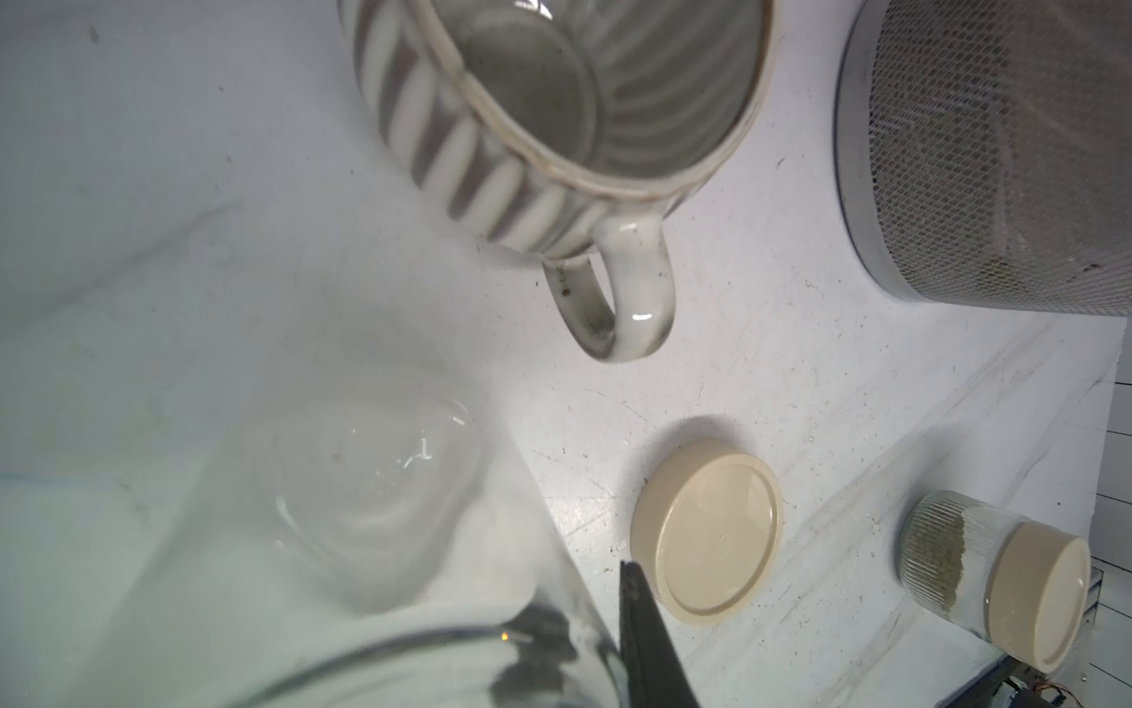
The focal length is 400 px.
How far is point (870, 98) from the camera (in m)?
0.20
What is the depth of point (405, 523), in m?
0.13
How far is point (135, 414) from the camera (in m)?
0.11
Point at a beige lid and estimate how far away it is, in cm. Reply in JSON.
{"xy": [705, 534], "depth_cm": 18.5}
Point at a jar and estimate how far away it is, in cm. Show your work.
Pixel: (992, 569)
Edges: (969, 631), (1016, 514)
Apparent size = √((1016 − 969)² + (631 − 514)²) = 126 px
Physical size ≈ 7.6 cm
Depth = focal length × physical size ÷ apparent size = 400 × 7.6 ÷ 126 = 24.1 cm
